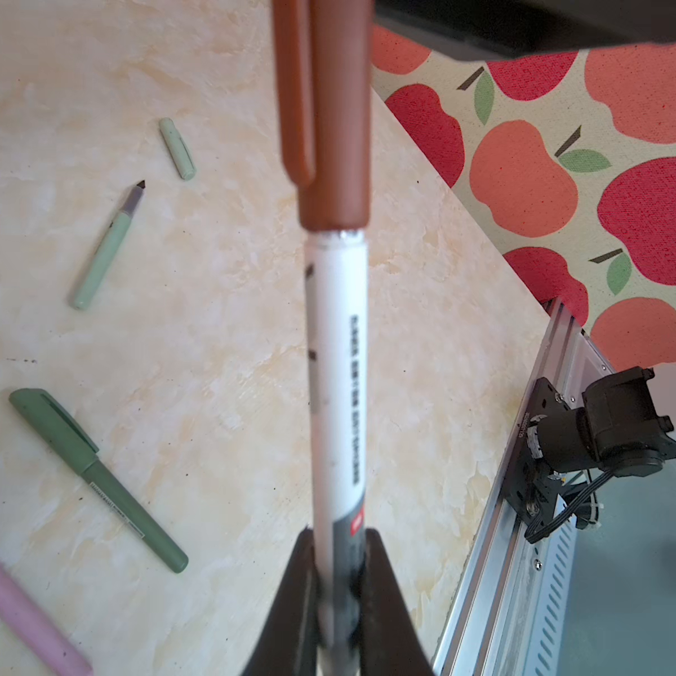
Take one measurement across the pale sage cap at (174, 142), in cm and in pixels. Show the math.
Real size ~ 6.2 cm
Opposite edges: (163, 117), (191, 179)
Size in the image = sqrt((191 - 163)**2 + (179 - 117)**2) = 68 px
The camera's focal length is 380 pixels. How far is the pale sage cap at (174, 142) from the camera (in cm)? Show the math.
Depth = focal length * real size / size in the image = 380 * 6.2 / 68 = 34.6 cm
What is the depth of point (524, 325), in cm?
57.6
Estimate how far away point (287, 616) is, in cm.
6.6
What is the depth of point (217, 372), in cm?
29.5
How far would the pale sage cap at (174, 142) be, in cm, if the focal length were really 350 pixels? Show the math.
Depth = focal length * real size / size in the image = 350 * 6.2 / 68 = 31.9 cm
